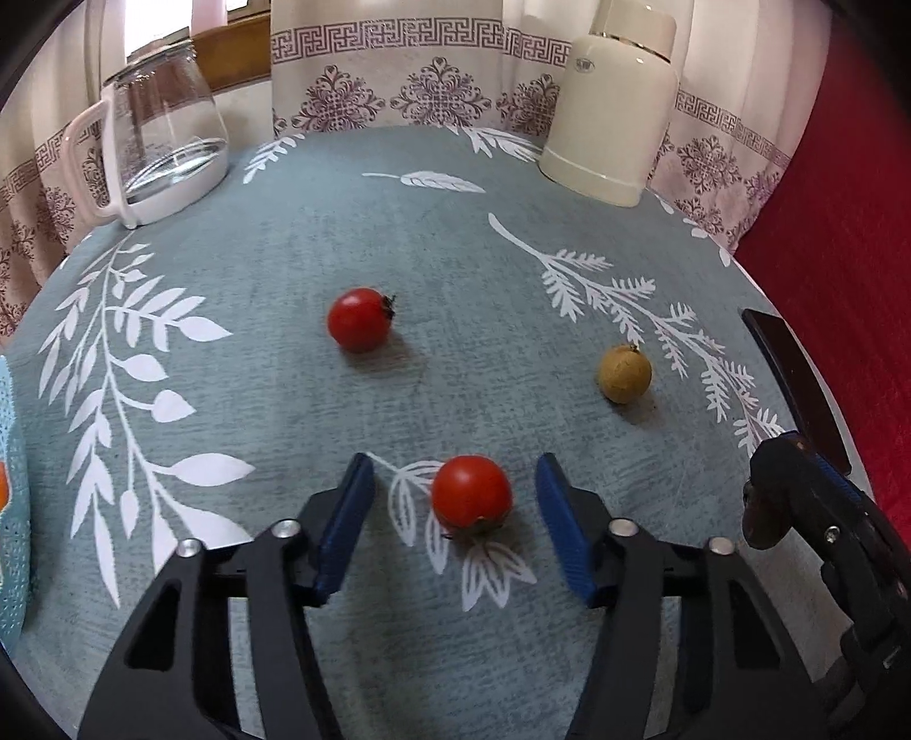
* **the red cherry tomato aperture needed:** 0.027 m
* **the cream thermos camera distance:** 0.239 m
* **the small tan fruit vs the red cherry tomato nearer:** the red cherry tomato
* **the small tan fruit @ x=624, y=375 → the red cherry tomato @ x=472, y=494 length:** 0.091 m
